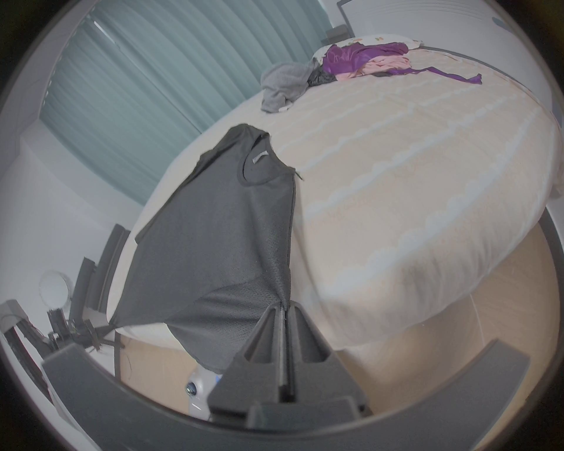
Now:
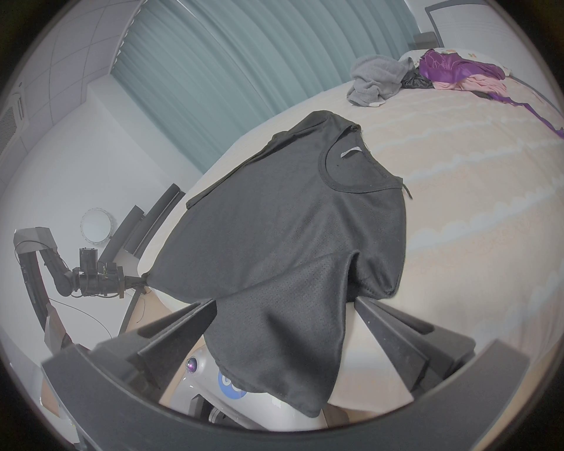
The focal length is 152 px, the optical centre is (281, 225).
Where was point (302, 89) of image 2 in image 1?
[225, 102]
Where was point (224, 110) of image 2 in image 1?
[153, 136]
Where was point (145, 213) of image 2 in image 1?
[96, 263]
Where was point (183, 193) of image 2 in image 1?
[128, 231]
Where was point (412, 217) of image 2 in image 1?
[304, 195]
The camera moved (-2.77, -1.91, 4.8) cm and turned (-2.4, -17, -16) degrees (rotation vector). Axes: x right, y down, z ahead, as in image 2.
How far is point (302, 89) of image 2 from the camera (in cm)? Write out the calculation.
In image 1: (225, 102)
Lens distortion: too large to triangulate
Estimated depth ~ 113.8 cm
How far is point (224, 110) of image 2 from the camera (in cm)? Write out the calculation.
In image 1: (153, 136)
Lens distortion: too large to triangulate
Estimated depth ~ 147.3 cm
